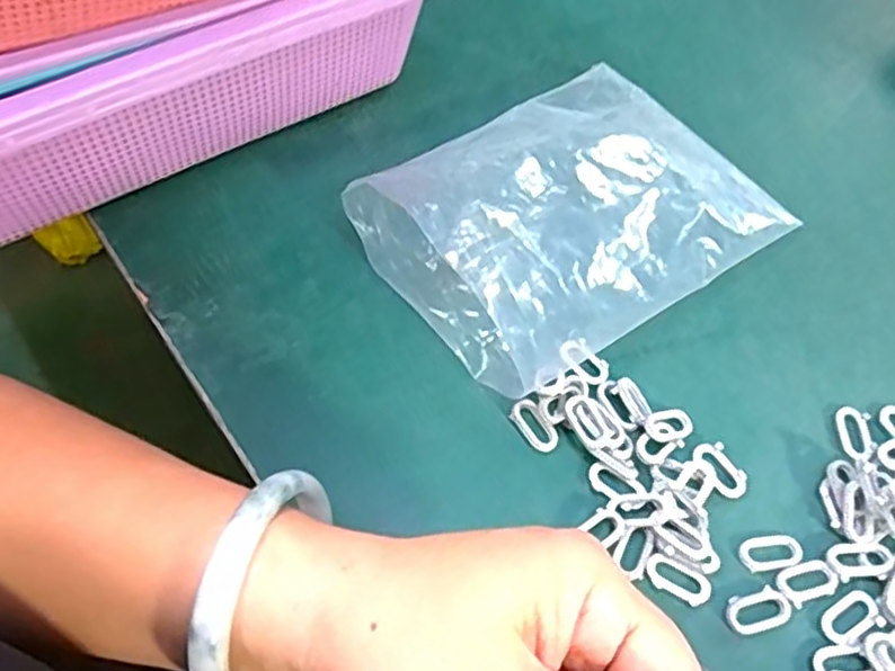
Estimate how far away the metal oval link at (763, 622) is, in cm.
27.9
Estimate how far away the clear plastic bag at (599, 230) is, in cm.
35.9
